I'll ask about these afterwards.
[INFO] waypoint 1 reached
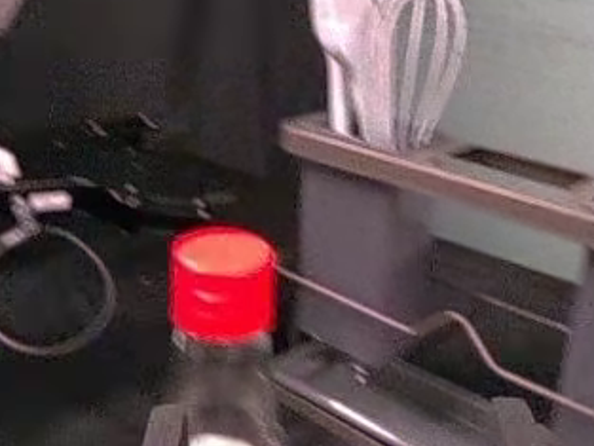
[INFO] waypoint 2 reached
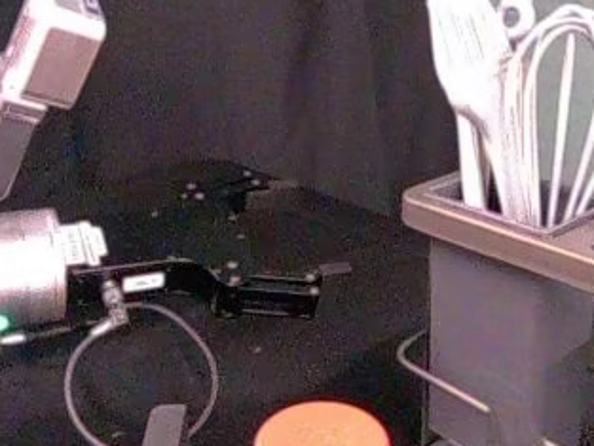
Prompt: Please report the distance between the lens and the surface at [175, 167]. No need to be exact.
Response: 893 mm

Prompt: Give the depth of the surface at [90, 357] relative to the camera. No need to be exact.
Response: 509 mm

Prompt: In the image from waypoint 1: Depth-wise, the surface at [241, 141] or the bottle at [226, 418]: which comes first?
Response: The bottle at [226, 418]

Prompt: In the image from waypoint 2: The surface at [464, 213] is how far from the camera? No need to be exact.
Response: 309 mm

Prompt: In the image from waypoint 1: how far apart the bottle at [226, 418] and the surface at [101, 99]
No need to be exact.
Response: 779 mm

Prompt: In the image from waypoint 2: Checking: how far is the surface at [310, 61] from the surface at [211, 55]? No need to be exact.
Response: 127 mm

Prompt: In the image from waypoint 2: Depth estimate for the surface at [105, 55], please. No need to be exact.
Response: 805 mm

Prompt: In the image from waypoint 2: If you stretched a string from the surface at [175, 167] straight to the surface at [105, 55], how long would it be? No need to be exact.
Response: 160 mm

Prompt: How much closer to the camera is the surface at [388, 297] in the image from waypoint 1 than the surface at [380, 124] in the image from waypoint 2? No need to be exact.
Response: 590 mm

